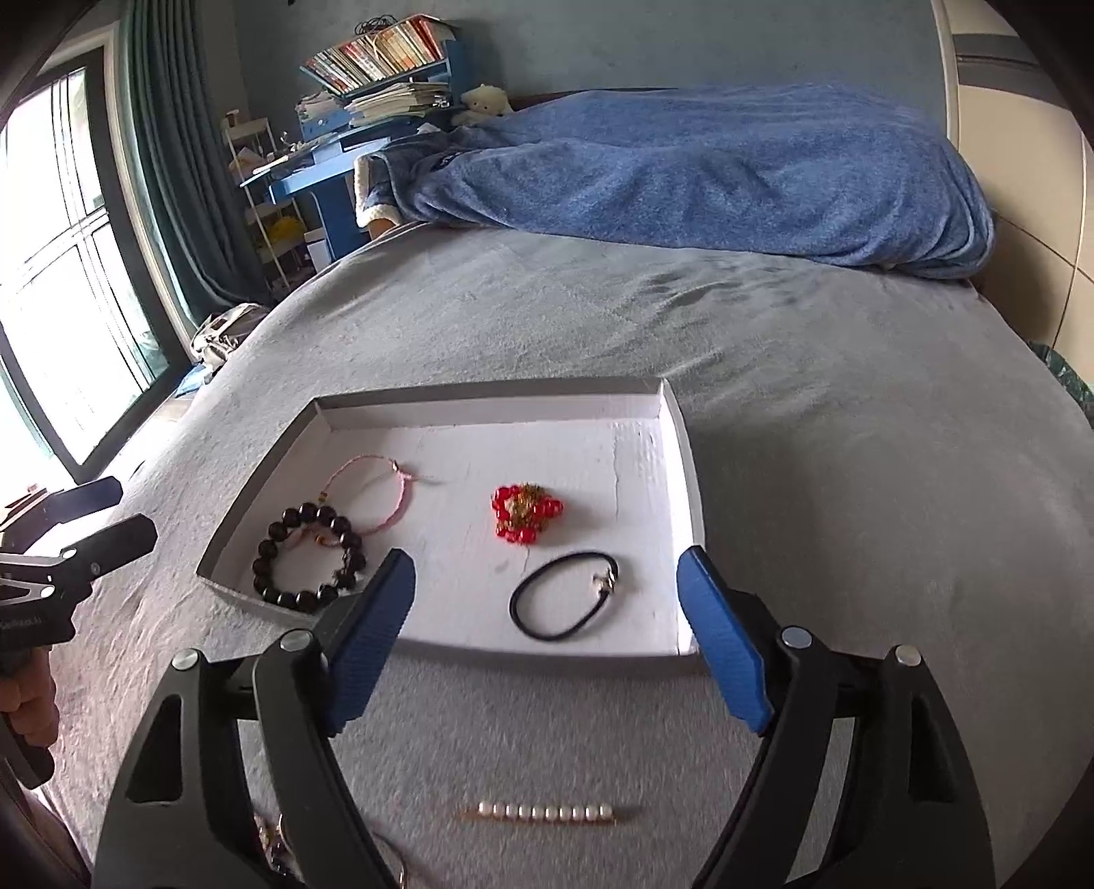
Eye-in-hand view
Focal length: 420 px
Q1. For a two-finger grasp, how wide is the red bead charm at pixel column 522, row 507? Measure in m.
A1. Approximately 0.037 m

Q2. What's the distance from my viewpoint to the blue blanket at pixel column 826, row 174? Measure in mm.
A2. Approximately 510 mm

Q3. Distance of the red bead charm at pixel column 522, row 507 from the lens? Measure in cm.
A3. Approximately 23.9 cm

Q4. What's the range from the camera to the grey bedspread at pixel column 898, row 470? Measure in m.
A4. Approximately 0.230 m

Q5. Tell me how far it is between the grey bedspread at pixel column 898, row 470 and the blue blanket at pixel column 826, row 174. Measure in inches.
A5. Approximately 25.1 in

